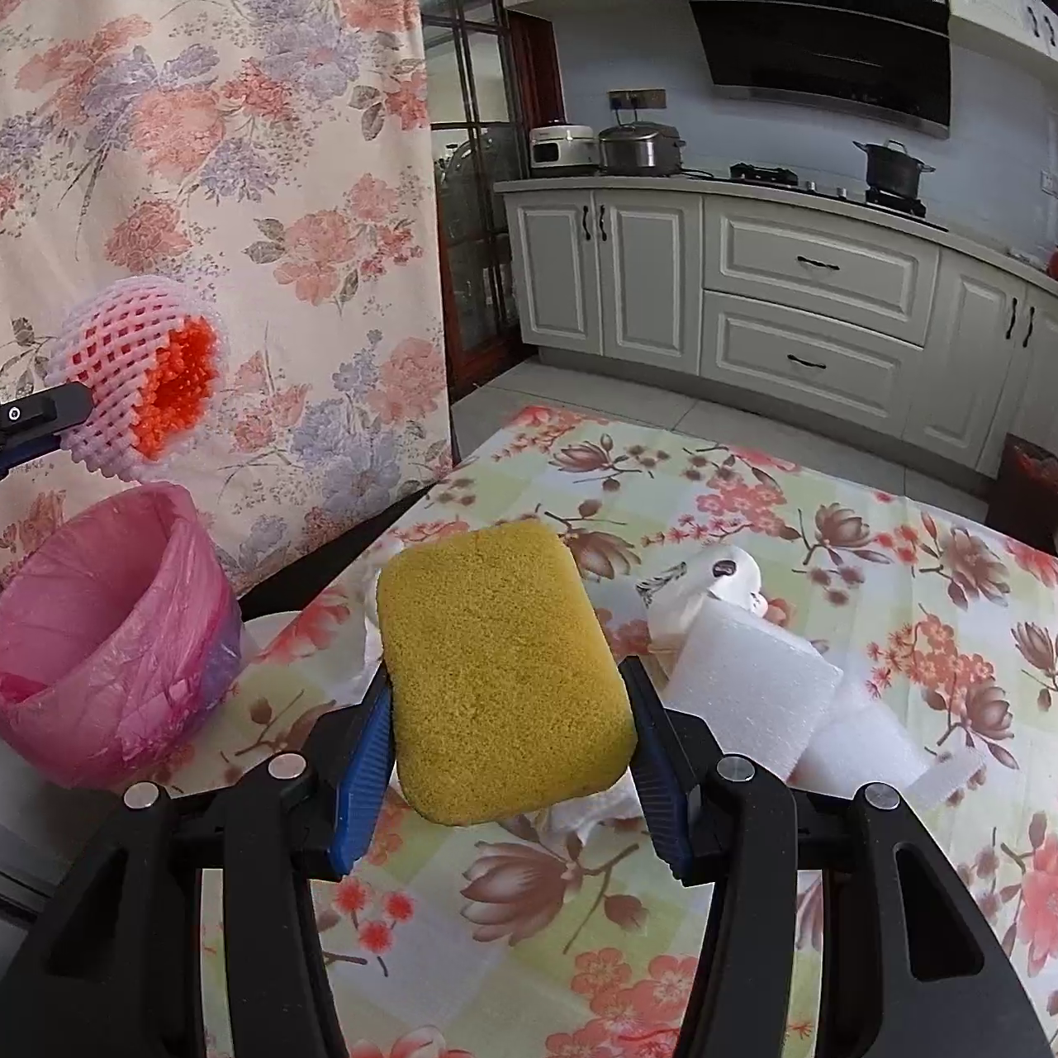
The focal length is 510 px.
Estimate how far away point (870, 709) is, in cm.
18.8
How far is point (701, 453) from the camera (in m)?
0.405
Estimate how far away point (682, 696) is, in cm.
18.1
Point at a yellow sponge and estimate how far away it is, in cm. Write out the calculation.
Position in the image: (509, 695)
Edge pixels: (394, 697), (605, 644)
Size in the image = √((605 - 394)² + (697 - 644)²) = 218 px
Real size ≈ 4.5 cm
Distance from the camera = focal length × real size / size in the image = 510 × 4.5 / 218 = 10.5 cm
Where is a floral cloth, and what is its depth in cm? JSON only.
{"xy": [243, 150], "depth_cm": 34.4}
